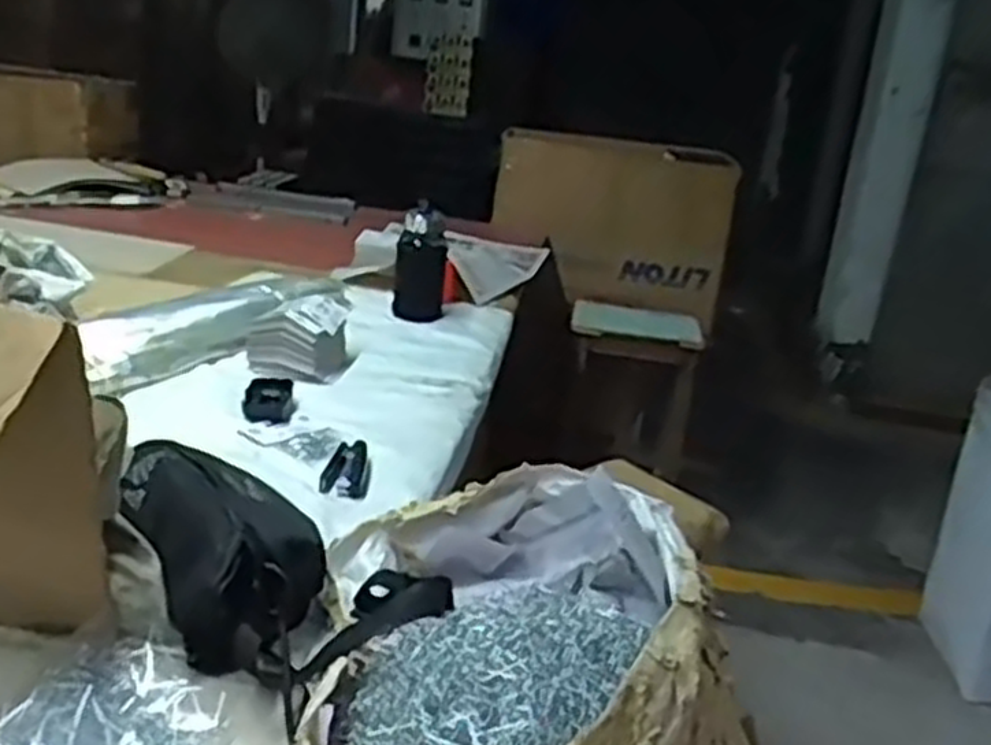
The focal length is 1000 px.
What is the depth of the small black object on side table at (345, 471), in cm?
104.0
